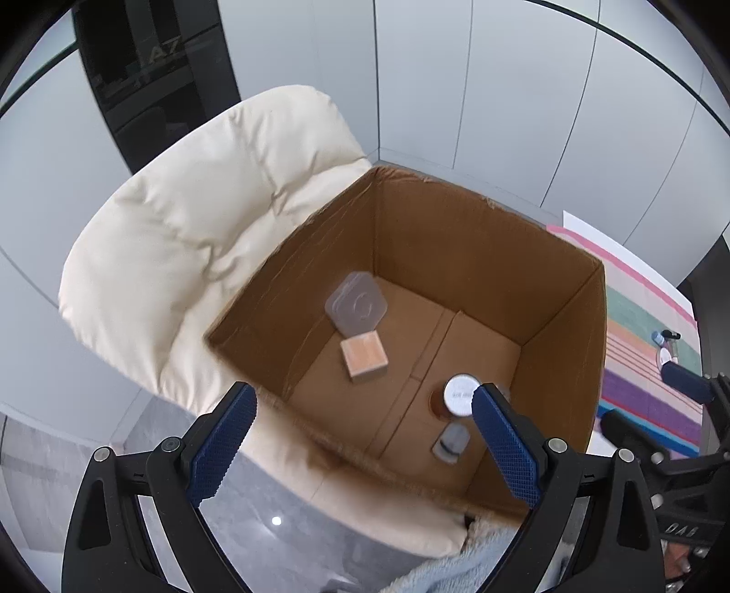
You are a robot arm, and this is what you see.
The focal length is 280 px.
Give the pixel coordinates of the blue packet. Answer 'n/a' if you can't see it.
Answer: n/a
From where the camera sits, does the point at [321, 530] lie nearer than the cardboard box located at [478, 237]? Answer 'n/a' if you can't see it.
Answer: No
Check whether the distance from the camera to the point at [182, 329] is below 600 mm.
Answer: Yes
